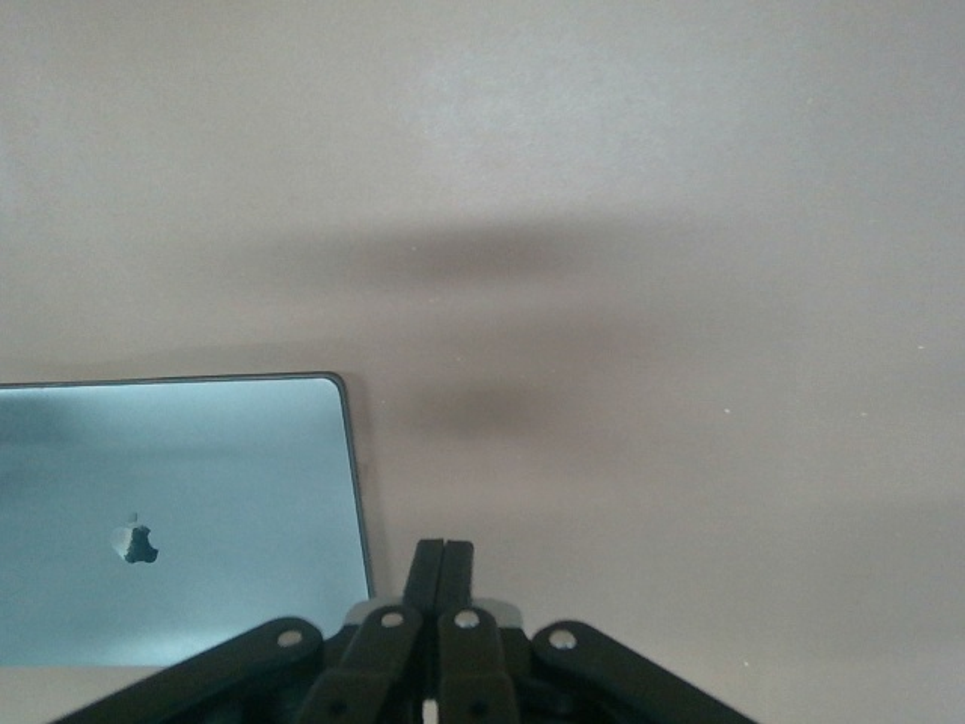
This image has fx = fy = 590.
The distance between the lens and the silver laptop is fifteen inches.
